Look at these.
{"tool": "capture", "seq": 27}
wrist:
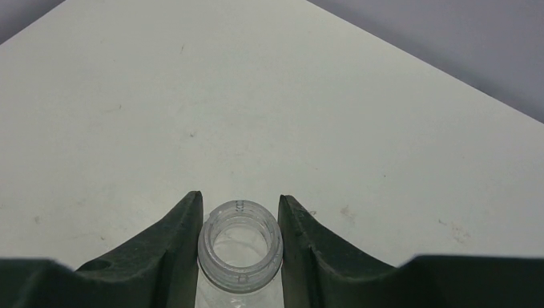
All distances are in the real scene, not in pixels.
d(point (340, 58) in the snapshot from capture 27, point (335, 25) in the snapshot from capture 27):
6.2 cm
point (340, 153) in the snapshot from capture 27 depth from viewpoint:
40.9 cm
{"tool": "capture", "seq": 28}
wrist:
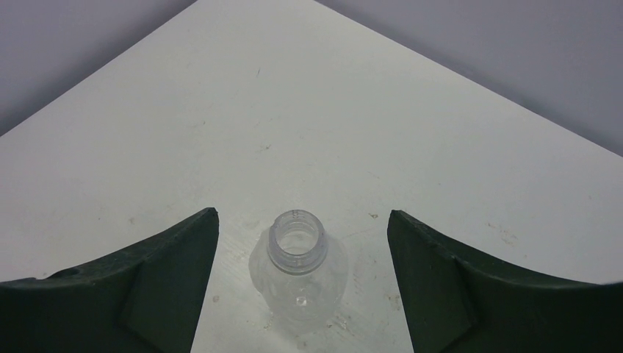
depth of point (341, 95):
46.2 cm
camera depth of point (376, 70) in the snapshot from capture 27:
47.4 cm
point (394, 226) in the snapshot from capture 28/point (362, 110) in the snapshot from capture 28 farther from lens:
Point (362, 110) in the snapshot from capture 28
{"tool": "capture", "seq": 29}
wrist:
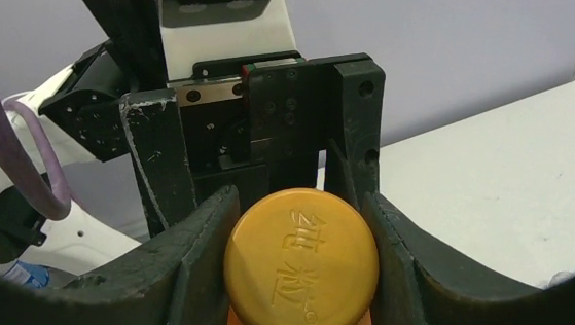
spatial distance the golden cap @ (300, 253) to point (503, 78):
84.0 cm
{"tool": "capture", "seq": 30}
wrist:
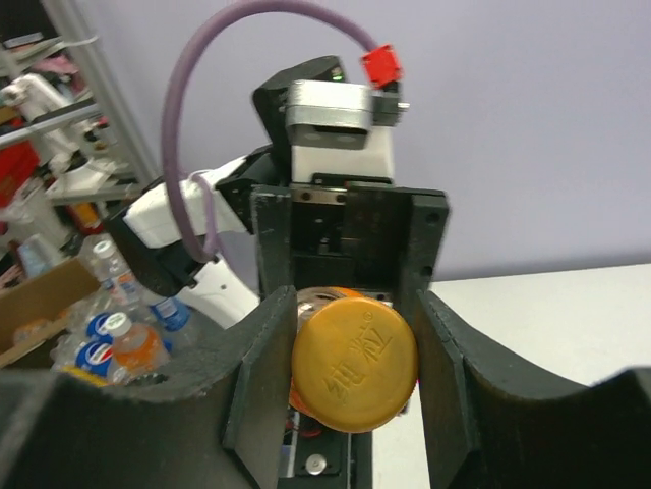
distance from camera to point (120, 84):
67.0 cm
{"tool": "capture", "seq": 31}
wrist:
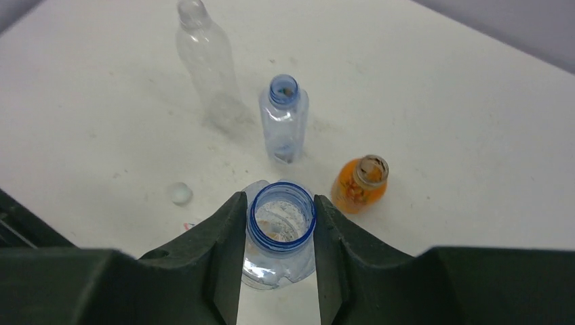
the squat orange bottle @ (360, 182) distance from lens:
34.9 cm
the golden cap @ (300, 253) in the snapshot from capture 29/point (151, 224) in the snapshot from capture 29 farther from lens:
Point (151, 224) in the snapshot from capture 29
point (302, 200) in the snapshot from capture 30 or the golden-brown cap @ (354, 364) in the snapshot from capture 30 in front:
The golden-brown cap @ (354, 364) in the snapshot from capture 30
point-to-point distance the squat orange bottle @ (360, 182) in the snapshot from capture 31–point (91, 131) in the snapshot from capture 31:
43.0 cm
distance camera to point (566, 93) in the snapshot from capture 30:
62.0 cm
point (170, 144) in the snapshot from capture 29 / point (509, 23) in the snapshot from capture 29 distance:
74.6 cm
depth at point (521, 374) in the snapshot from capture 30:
7.5 cm
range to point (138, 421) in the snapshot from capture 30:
4.8 cm
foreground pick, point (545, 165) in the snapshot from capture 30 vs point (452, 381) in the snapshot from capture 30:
Point (452, 381) in the snapshot from capture 30
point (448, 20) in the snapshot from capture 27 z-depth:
44.3 cm
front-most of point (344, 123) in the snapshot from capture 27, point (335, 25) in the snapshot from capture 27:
Point (344, 123) in the snapshot from capture 27
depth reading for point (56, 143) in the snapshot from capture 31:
46.5 cm
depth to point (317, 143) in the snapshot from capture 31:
47.5 cm
